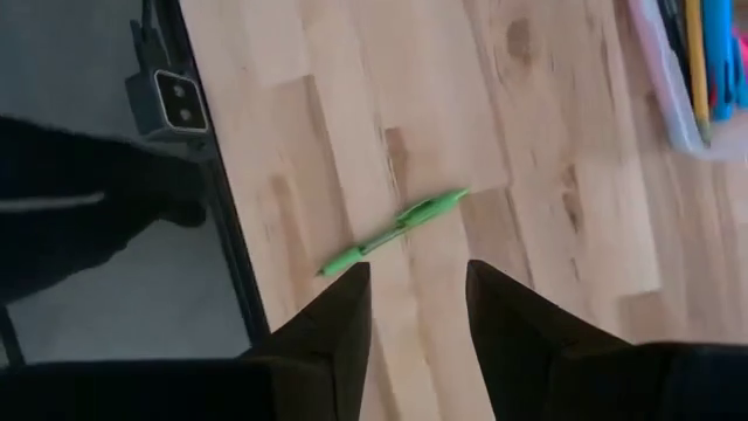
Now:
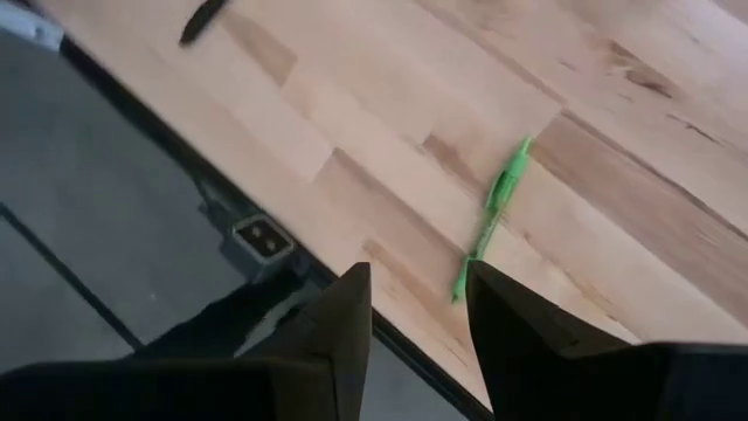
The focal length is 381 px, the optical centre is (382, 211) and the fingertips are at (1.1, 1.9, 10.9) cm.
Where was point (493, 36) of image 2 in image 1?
[502, 92]
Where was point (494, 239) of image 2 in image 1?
[386, 247]
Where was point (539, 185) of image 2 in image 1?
[448, 229]
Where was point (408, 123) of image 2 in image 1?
[387, 104]
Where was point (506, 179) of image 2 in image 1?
[429, 208]
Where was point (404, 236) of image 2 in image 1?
[315, 195]
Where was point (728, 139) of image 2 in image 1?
[588, 283]
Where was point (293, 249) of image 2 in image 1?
[205, 133]
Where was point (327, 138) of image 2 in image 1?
[311, 62]
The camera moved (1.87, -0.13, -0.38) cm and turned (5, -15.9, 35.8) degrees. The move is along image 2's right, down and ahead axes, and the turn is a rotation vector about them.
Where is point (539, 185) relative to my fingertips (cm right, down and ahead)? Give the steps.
In image 1: (448, 229)
Lens distortion: small
Corrected for the turn = (448, 229) rotated by (-5, 15.9, -35.8) degrees = (567, 183)
Shift in x = 567 - 539 = 28 px
Pixels from centre = 567 - 382 = 185 px
Depth = (focal length * move right - pixels from centre * move ahead) / shift = (381 * 1.87 - 185 * (-0.38)) / 28 = (712.47 - (-70.3)) / 28 = 782.77 / 28 = 28.0 cm
Right of the camera = (x - centre x) * depth / focal length = (539 - 382) * 28.0 / 381 = 11.5 cm
Down from the camera = (y - centre y) * depth / focal length = (185 - 211) * 28.0 / 381 = -1.9 cm
From the fingertips = (right, down, depth) - fingertips = (11.5, -1.9, 28.0) - (1.1, 1.9, 10.9) = (10.4, -3.8, 17.1) cm
Between the fingers? no
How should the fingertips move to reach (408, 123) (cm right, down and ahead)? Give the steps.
In image 1: (387, 104)
Lens distortion: small
Corrected for the turn = (387, 104) rotated by (-5, 15.9, -35.8) degrees = (433, 121)
Shift in x = 433 - 408 = 25 px
Pixels from centre = 433 - 382 = 51 px
Depth = (focal length * move right - pixels from centre * move ahead) / shift = (381 * 1.87 - 51 * (-0.38)) / 25 = (712.47 - (-19.38)) / 25 = 731.85 / 25 = 29.3 cm
Right of the camera = (x - centre x) * depth / focal length = (408 - 382) * 29.3 / 381 = 2.0 cm
Down from the camera = (y - centre y) * depth / focal length = (123 - 211) * 29.3 / 381 = -6.8 cm
From the fingertips = (right, down, depth) - fingertips = (2.0, -6.8, 29.3) - (1.1, 1.9, 10.9) = (0.9, -8.7, 18.4) cm
Between the fingers? no
